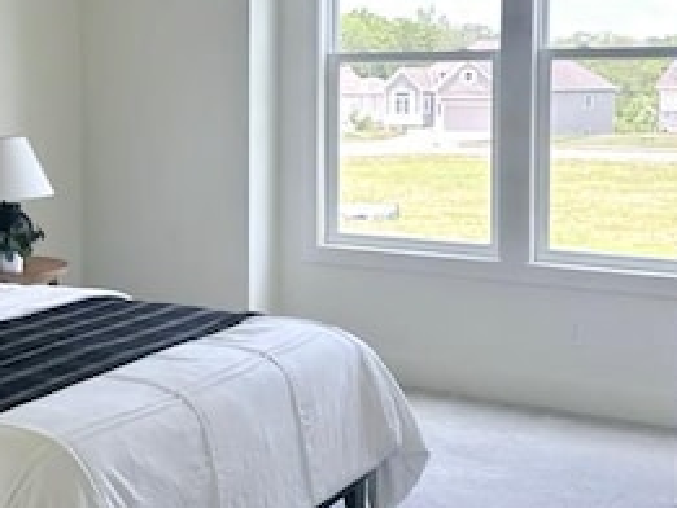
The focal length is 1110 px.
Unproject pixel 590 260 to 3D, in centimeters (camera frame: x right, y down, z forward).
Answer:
(112, 2, 525)

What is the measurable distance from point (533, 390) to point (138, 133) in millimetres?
2300

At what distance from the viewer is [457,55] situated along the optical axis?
5374 millimetres

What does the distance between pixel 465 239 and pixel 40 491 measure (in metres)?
3.36

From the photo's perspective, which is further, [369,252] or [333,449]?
[369,252]

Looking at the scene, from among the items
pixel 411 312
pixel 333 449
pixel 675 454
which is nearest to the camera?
pixel 333 449

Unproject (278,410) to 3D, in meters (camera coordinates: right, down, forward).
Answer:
(-0.18, 0.44, 3.22)

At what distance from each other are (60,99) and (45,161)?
347 mm

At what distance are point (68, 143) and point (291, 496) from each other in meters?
3.08

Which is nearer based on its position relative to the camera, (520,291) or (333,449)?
(333,449)

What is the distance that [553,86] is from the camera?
522 centimetres

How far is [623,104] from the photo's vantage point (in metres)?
5.12

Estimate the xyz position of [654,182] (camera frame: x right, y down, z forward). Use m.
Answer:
(1.37, -0.33, 5.10)

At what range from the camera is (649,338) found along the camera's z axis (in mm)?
5118

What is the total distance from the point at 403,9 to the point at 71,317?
2.60 metres

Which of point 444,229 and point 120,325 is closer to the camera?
point 120,325

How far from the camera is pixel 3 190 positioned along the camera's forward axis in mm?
4736

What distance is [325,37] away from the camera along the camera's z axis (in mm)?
5618

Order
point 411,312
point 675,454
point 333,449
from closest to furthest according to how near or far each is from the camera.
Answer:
point 333,449, point 675,454, point 411,312

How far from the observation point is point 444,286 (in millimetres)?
5485

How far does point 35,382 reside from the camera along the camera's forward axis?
9.51ft

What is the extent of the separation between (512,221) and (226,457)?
2.70 m

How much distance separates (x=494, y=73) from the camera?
5.29m
